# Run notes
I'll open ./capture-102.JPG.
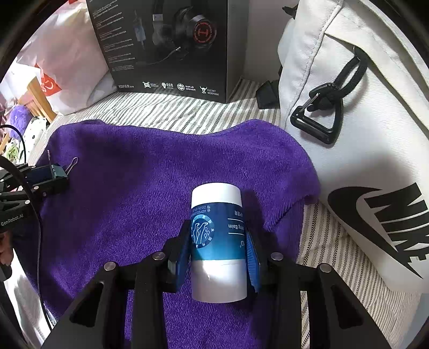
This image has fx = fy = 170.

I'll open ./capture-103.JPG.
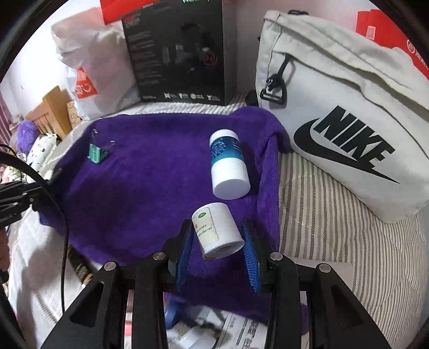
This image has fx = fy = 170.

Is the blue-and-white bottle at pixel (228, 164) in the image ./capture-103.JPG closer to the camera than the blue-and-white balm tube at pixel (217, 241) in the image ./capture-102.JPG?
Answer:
No
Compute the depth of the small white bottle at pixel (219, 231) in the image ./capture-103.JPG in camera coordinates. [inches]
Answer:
Approx. 4 inches
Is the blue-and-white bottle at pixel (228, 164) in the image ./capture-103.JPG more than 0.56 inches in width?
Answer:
Yes
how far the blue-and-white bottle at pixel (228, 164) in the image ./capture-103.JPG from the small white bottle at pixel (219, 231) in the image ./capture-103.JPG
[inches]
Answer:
Approx. 3 inches
